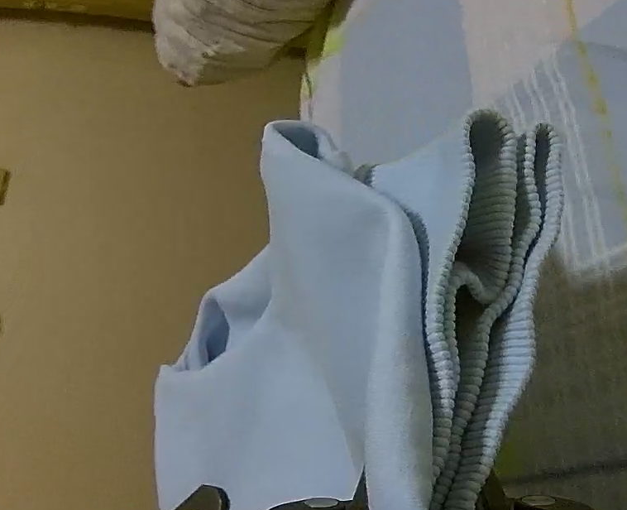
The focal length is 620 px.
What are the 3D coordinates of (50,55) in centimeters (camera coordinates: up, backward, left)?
(52.0, -143.0, 69.6)

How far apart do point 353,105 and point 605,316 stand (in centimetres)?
29.6

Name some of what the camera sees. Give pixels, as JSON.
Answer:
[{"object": "light blue garment", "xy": [380, 317]}]

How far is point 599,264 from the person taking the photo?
0.22 metres

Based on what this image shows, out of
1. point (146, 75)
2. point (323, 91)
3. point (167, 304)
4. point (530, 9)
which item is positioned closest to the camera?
point (530, 9)

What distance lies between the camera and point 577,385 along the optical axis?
217 mm

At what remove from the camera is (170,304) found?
4.292ft

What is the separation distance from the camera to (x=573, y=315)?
22.6cm

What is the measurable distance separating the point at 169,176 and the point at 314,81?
930 mm

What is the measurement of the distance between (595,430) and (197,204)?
128.0 centimetres

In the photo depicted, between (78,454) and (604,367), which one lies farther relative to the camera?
(78,454)

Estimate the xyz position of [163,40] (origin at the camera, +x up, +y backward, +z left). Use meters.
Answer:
(0.215, -0.582, 0.157)

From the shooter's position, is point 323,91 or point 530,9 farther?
point 323,91

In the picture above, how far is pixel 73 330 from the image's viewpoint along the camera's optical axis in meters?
1.22

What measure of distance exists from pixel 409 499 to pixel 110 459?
119.8cm

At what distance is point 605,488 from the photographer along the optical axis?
7.62 inches

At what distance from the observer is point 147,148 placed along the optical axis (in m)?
1.43

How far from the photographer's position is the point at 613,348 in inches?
7.98
